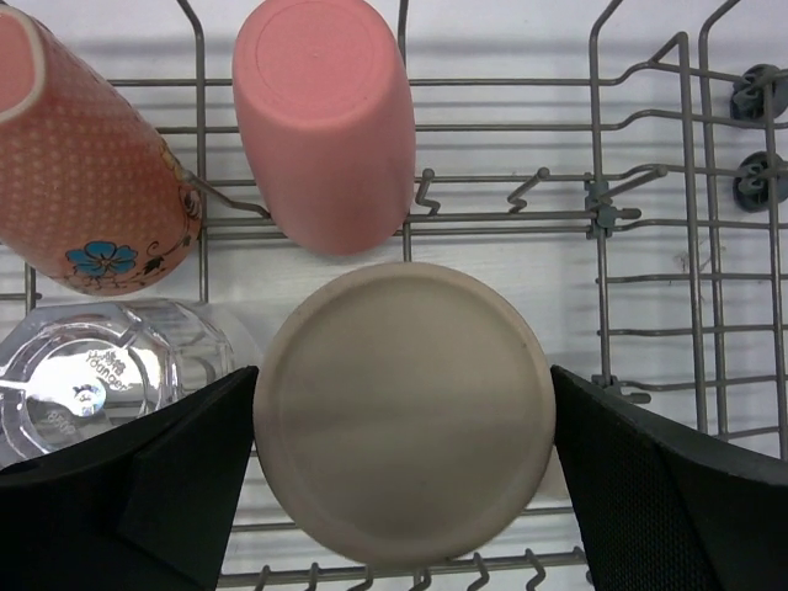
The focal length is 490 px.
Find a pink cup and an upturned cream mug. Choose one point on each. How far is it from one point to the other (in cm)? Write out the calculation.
Pink cup: at (328, 123), depth ≈ 15.0 cm
Upturned cream mug: at (405, 413), depth ≈ 12.1 cm
Difference across the image ≈ 8.7 cm
Depth difference = 15.0 - 12.1 = 2.9 cm
Distance = √(difference across the image² + depth difference²) = √(8.7² + 2.9²) = 9.2 cm
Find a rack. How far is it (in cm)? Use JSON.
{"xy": [639, 223], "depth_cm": 28.0}
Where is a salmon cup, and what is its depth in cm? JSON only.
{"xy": [80, 160], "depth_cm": 16.4}
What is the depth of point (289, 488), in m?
0.118
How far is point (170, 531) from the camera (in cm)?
9.5
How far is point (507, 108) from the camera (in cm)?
29.8
